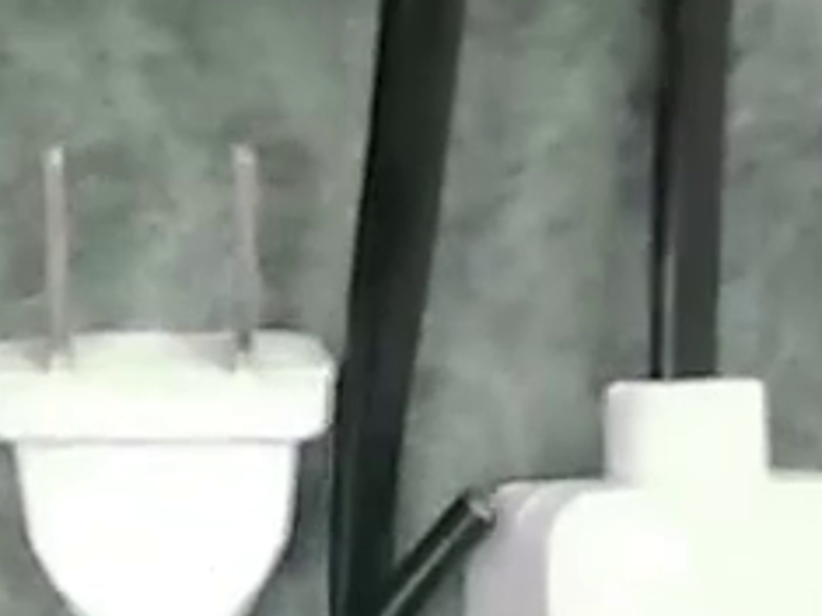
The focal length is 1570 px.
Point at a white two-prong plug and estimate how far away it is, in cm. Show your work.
Position in the image: (159, 442)
Edge pixels: (28, 528), (329, 414)
Size in pixels = √((329 − 28)² + (528 − 414)²) = 322 px
Physical size ≈ 2.4 cm
Distance from the camera = focal length × physical size ÷ size in pixels = 1570 × 2.4 ÷ 322 = 11.7 cm
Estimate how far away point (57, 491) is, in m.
0.115
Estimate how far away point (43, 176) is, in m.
0.116
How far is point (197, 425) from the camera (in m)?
0.113
